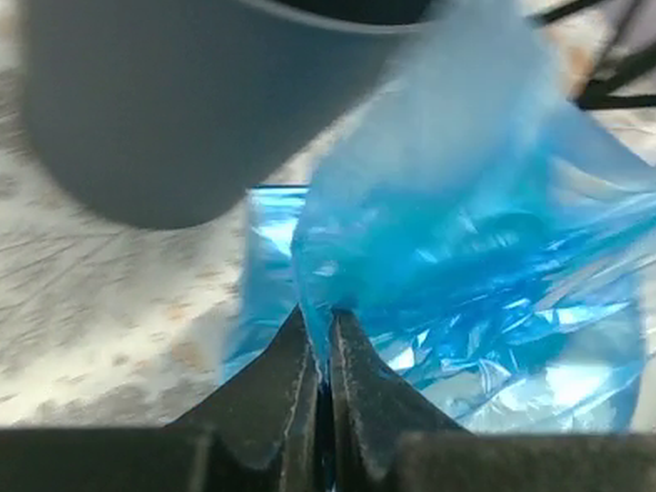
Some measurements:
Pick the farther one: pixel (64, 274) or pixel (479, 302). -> Pixel (64, 274) is the farther one.
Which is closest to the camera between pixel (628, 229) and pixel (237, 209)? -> It's pixel (628, 229).
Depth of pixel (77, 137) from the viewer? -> 30.6 cm or so.
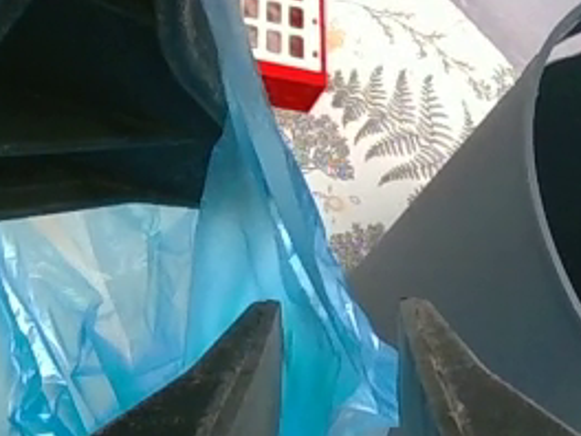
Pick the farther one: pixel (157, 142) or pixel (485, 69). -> Pixel (485, 69) is the farther one.
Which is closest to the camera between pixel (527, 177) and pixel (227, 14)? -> It's pixel (227, 14).
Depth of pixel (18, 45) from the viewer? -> 12.6 cm or so.
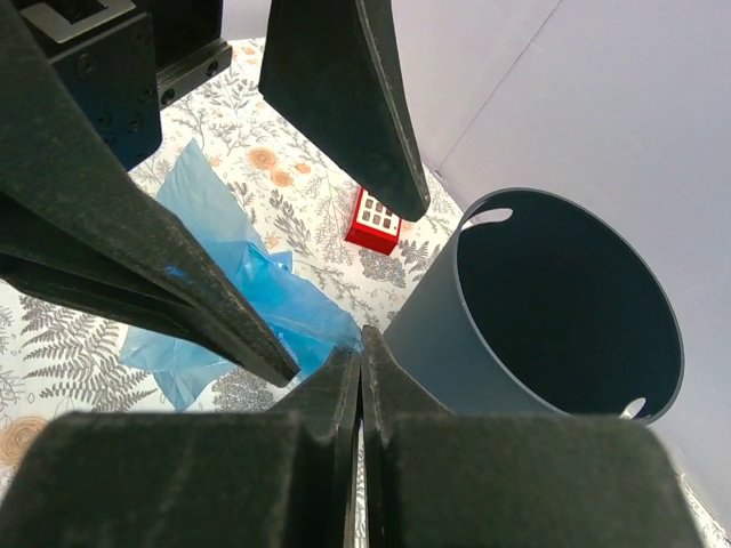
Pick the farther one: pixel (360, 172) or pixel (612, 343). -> Pixel (612, 343) is the farther one.
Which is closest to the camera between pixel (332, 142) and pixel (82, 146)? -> It's pixel (82, 146).
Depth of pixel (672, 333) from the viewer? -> 33.5 cm or so.
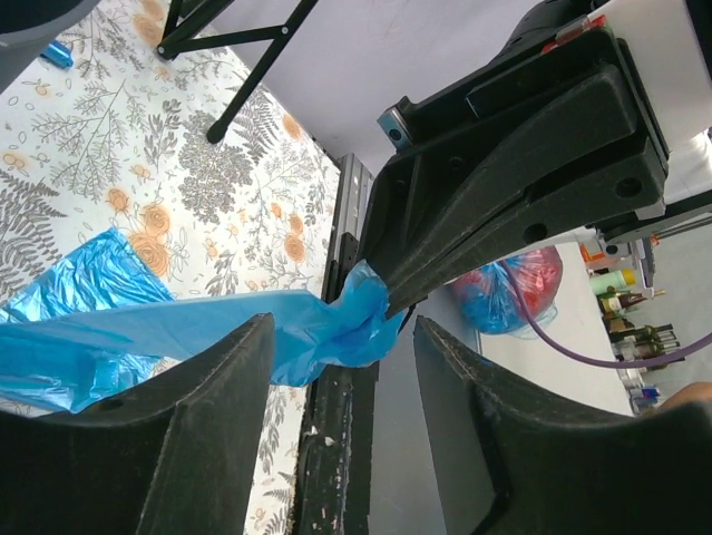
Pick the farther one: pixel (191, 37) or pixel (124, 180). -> Pixel (191, 37) is the farther one.
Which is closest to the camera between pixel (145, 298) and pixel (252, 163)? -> It's pixel (145, 298).
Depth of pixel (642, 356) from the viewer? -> 228.6 cm or so.
